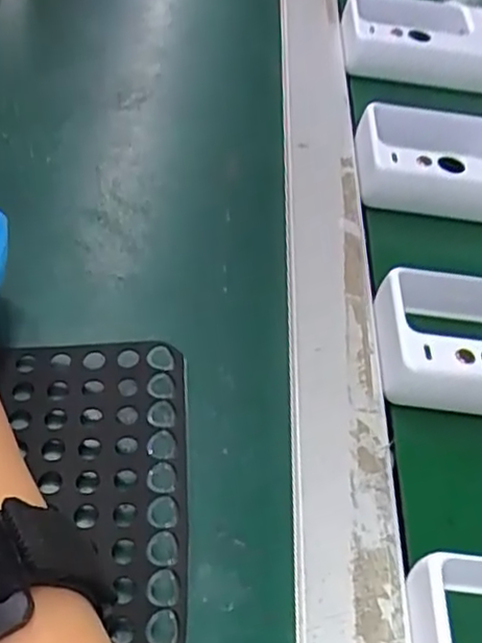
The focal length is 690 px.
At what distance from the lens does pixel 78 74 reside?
1.363ft

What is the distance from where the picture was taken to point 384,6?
1.648ft

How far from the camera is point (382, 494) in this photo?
27.3cm

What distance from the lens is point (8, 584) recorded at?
14.0cm

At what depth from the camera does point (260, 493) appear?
10.40 inches

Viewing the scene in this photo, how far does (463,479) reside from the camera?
30.9 cm

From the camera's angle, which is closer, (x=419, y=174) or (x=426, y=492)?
(x=426, y=492)

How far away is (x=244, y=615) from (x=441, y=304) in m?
0.181

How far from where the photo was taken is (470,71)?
478 millimetres

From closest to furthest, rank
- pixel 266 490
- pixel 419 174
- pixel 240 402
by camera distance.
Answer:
pixel 266 490 → pixel 240 402 → pixel 419 174

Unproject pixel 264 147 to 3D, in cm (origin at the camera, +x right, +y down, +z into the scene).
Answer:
(1.1, -9.4, 40.9)

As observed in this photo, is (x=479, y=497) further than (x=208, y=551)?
Yes

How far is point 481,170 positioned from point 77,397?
0.250 metres

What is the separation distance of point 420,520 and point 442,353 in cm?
7.2

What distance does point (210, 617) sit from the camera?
22.6 centimetres

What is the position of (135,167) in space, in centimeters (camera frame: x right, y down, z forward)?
(-5.8, -8.0, 38.1)

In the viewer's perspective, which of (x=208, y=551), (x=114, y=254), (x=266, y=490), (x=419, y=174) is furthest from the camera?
(x=419, y=174)

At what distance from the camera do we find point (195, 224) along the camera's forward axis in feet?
1.163

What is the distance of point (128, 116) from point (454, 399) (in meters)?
0.237

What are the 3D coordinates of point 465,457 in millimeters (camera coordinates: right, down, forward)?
(98, 61, 312)

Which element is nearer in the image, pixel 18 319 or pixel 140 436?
pixel 140 436

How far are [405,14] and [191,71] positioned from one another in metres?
0.145
